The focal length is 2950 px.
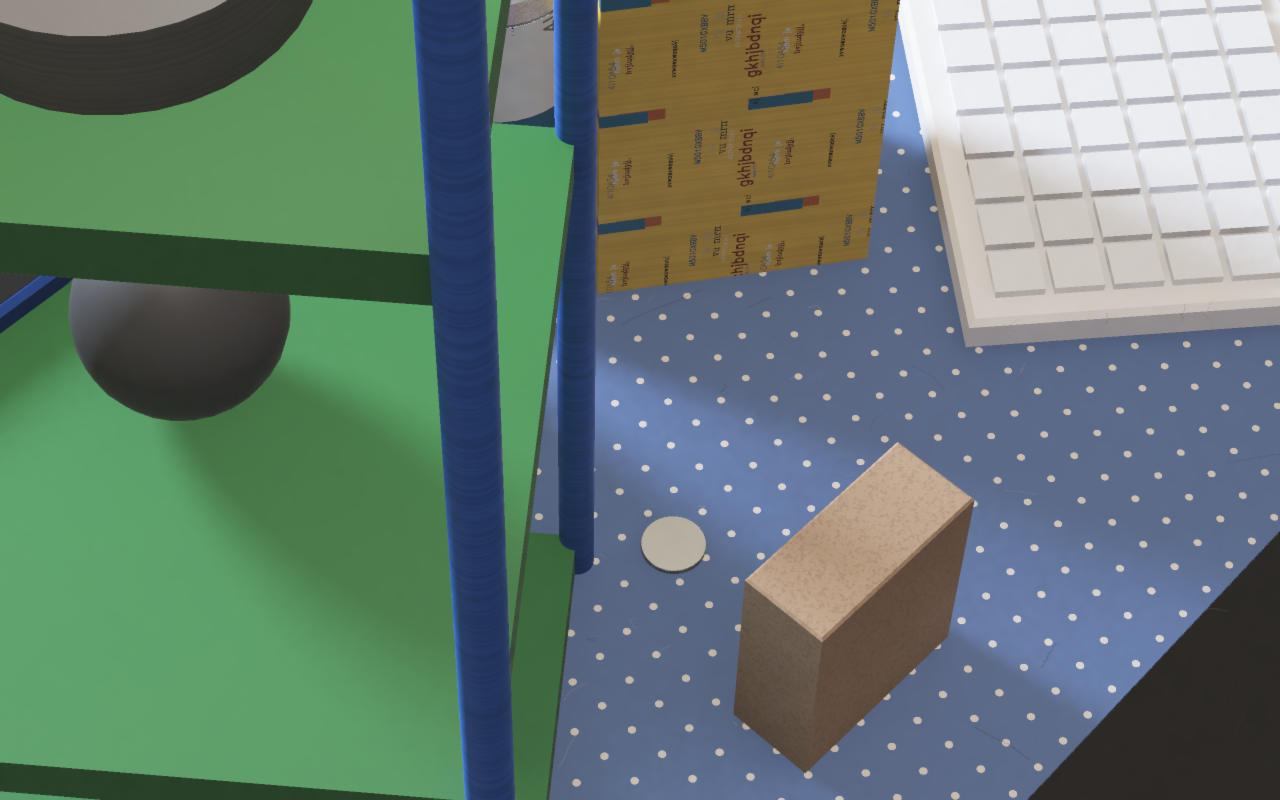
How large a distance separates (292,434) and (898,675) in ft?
0.82

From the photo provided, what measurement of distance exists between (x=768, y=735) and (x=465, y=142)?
434 millimetres

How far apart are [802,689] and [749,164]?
17.8cm

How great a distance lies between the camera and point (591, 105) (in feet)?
2.33

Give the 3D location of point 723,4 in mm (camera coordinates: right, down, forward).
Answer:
(24, -113, 842)

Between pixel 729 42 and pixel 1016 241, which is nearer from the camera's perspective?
pixel 729 42

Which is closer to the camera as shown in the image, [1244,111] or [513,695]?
[513,695]

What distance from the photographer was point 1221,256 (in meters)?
0.94

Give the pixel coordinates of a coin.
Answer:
(673,545)

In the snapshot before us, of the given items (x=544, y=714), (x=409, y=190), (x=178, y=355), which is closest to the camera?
(x=409, y=190)

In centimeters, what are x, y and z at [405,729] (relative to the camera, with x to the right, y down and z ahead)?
(-5.0, 7.0, 62.5)

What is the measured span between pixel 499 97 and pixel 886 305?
0.16m

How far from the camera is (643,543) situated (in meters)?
0.89

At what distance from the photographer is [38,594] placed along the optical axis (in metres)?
0.64

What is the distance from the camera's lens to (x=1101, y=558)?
2.909ft

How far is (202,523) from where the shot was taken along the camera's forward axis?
0.66m

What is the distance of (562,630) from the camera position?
85.3cm

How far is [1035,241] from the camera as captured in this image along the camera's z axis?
3.083ft
